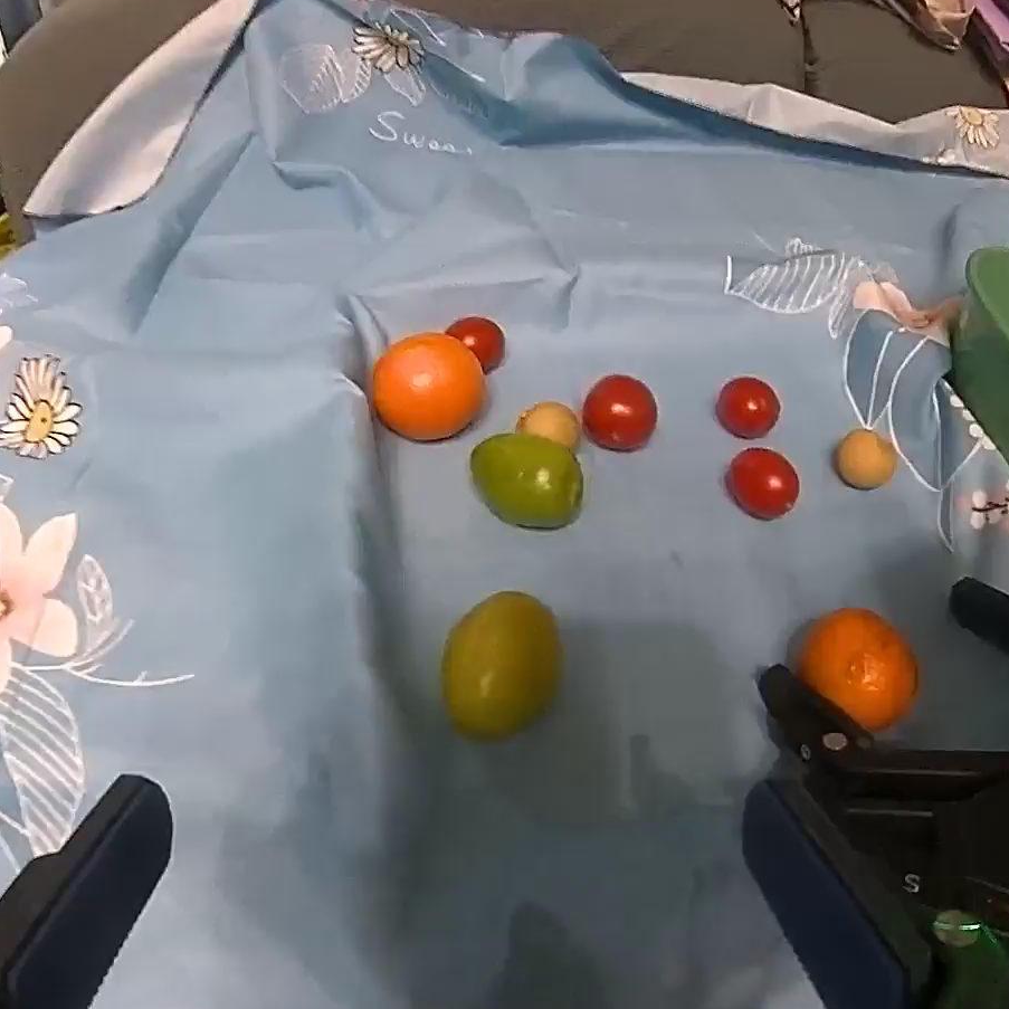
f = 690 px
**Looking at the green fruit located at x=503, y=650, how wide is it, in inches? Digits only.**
1.4

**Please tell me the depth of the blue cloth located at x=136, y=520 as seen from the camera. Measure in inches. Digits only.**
10.1

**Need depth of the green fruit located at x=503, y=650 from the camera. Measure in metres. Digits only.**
0.192

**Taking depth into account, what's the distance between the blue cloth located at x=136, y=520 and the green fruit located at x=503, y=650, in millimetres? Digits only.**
165

